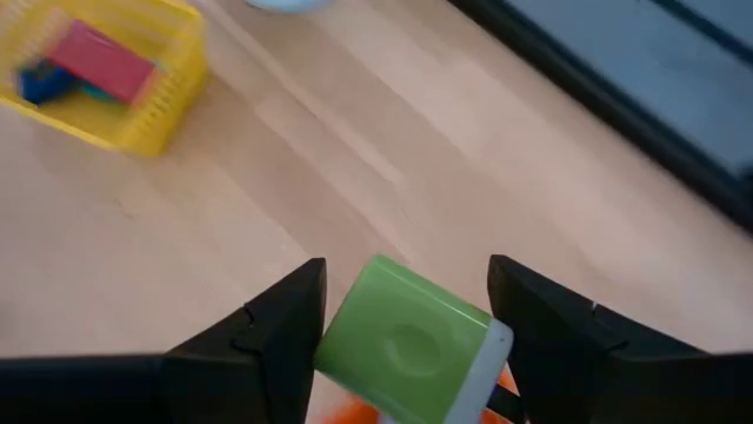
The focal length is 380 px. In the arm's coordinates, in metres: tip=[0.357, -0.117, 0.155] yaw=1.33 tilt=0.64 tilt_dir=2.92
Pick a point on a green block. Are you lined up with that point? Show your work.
Green block: pixel (404, 339)
Going straight down, the gripper lands at: (412, 275)
Error right in the image ≈ -0.004 m
Error up in the image ≈ -0.016 m
Image right, in the arm's axes = (cos(yaw), sin(yaw)) = (cos(1.33), sin(1.33)) = (0.238, 0.971)
Image up, in the arm's axes = (-sin(yaw), cos(yaw)) = (-0.971, 0.238)
Move = error right · image right + error up · image up = -0.004 · (0.238, 0.971) + (-0.016) · (-0.971, 0.238) = (0.015, -0.008) m
Target = tip + move = (0.357, -0.117) + (0.015, -0.008) = (0.372, -0.125) m
Distance to move = √(0.015² + (-0.008)²) = 0.017 m
Lined up (within 0.02 m)? 0.017 < 0.02, so yes
